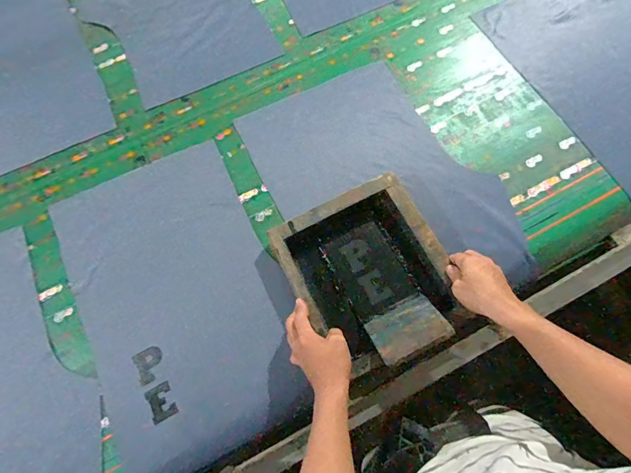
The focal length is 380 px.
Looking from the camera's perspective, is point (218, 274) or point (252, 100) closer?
point (218, 274)

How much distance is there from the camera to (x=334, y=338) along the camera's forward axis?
21.66 inches

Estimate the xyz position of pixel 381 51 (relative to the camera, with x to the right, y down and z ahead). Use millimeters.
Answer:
(147, -404, 827)

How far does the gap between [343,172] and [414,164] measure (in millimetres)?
136

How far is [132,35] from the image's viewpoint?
3.064 feet

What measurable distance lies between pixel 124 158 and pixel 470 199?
0.688 m

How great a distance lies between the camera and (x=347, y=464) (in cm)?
46.5

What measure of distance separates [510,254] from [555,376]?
246 mm

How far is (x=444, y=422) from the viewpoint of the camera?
55.4 cm

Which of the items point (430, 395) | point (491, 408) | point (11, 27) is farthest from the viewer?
point (11, 27)

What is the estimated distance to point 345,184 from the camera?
737mm

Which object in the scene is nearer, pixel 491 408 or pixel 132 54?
pixel 491 408

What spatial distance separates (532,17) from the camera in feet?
2.656

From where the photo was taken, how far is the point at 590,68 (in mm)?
747

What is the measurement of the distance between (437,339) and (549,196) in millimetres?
363

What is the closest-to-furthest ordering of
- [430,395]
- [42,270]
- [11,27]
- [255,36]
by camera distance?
[430,395]
[42,270]
[255,36]
[11,27]

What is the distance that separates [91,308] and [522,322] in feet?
2.292

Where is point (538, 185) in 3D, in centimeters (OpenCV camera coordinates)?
(40.7, -9.4, 66.6)

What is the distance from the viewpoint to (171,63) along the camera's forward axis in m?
0.912

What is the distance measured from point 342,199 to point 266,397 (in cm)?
34.8

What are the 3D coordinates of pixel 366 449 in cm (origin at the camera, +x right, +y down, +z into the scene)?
(7.1, 29.4, 52.4)

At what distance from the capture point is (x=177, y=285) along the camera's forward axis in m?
0.705
